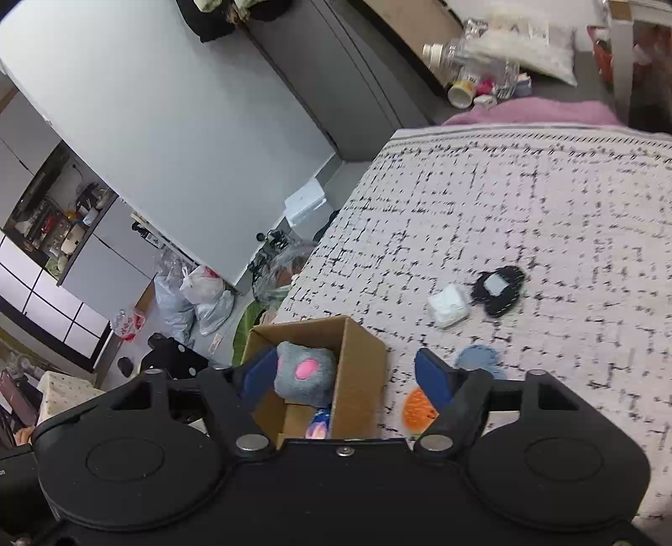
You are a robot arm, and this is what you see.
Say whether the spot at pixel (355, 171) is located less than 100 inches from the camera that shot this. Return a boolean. True
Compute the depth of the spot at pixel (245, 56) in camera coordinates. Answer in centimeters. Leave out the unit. 114.9
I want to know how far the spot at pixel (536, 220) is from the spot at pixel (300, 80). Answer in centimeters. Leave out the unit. 135.6
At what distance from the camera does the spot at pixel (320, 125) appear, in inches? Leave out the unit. 59.9
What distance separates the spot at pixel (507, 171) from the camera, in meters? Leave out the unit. 0.404
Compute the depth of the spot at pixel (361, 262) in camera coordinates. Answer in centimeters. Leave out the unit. 47.8
